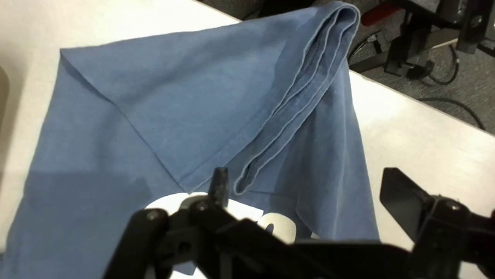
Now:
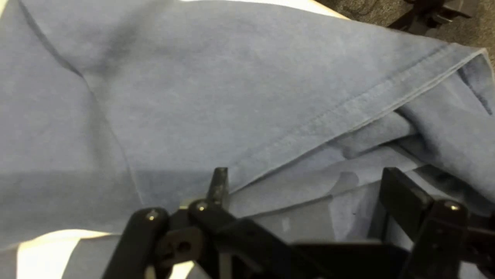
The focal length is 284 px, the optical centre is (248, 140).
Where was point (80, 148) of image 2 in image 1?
[186, 168]
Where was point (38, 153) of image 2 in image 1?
[159, 174]
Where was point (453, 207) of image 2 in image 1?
on the gripper
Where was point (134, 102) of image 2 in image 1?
[217, 135]
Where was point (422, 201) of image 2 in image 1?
on the gripper
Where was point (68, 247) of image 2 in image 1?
hidden
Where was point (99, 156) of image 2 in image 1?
[198, 172]
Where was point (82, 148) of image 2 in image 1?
[187, 168]
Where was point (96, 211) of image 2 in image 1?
hidden
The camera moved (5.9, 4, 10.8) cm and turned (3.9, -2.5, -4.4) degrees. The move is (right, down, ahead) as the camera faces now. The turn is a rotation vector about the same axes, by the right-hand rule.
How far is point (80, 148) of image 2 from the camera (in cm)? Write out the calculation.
In image 1: (186, 168)
Lens distortion: small
With the camera's turn undone = (186, 168) rotated by (-3.9, 2.5, 4.4) degrees = (196, 183)
Shift in x = 196 - 80 = 116 px
Pixels from centre = 196 - 248 = -52 px
Depth = (focal length × move right - pixels from centre × move ahead) / shift = (284 × 5.9 - (-52) × 10.8) / 116 = (1675.6 - (-561.6)) / 116 = 2237.2 / 116 = 19.3 cm
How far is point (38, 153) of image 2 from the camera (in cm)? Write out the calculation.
In image 1: (159, 174)
Lens distortion: small
With the camera's turn undone = (159, 174) rotated by (-3.9, 2.5, 4.4) degrees = (169, 187)
Shift in x = 169 - 38 = 131 px
Pixels from centre = 169 - 248 = -79 px
Depth = (focal length × move right - pixels from centre × move ahead) / shift = (284 × 5.9 - (-79) × 10.8) / 131 = (1675.6 - (-853.2)) / 131 = 2528.8 / 131 = 19.3 cm
